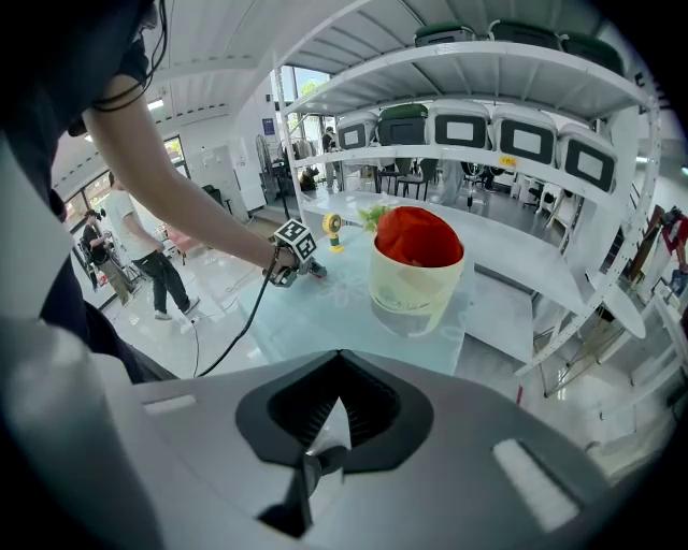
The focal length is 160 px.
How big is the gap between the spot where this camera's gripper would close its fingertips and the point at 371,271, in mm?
227

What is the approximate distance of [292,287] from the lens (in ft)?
1.639

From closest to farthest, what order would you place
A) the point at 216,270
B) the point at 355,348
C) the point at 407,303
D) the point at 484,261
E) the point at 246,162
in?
the point at 407,303, the point at 355,348, the point at 484,261, the point at 216,270, the point at 246,162

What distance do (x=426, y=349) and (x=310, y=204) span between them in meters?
1.371

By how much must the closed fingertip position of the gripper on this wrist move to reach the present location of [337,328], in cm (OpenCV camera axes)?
(-0.8, 8.0, 26.4)

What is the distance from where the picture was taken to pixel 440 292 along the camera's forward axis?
0.798 ft

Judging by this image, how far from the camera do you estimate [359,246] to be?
0.667 meters

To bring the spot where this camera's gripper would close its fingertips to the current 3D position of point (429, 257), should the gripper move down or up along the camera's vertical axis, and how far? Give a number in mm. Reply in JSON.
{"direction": "up", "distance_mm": 88}

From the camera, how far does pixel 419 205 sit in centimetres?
109.5

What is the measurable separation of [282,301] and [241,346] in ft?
3.014

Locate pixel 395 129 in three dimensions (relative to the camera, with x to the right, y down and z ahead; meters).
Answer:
(0.276, -0.759, 0.675)

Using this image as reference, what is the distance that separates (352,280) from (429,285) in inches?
11.34

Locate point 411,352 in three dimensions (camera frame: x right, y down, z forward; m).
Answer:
(0.140, 0.167, 0.299)

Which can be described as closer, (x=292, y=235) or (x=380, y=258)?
(x=380, y=258)

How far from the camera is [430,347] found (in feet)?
0.978

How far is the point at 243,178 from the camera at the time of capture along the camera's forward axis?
3067 mm

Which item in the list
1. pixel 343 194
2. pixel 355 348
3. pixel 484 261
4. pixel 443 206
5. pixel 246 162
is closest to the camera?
pixel 355 348

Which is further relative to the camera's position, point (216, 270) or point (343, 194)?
point (216, 270)

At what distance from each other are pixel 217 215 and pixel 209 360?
1.350 metres

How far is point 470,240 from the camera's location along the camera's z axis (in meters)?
0.663

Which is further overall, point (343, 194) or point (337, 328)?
point (343, 194)

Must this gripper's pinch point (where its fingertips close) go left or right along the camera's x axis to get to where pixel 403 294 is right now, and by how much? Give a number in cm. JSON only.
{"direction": "right", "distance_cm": 10.8}

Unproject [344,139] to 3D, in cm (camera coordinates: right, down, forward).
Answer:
(0.9, -87.6, 89.1)

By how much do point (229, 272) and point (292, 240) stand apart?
2.072 meters

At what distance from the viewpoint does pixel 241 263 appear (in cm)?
202.4

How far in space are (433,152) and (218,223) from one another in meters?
0.745

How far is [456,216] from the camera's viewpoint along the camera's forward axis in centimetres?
90.6
